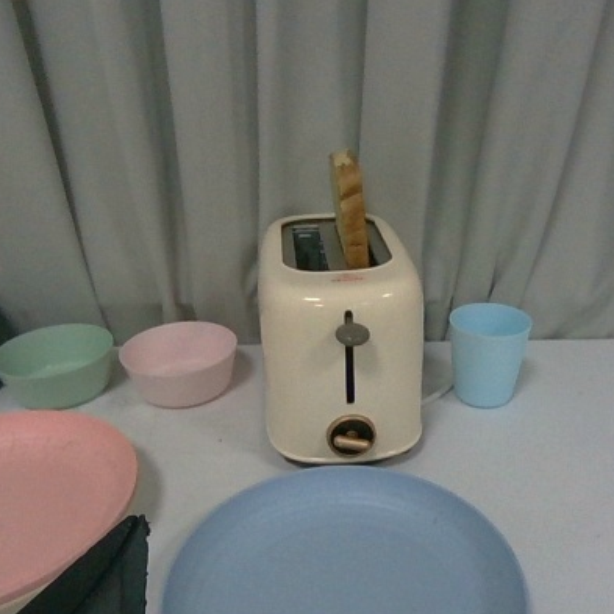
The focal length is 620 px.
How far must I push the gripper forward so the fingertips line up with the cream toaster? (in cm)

32.5 centimetres

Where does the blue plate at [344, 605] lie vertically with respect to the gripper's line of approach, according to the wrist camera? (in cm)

25.1 centimetres down

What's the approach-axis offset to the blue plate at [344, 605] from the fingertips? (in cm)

19.3 centimetres

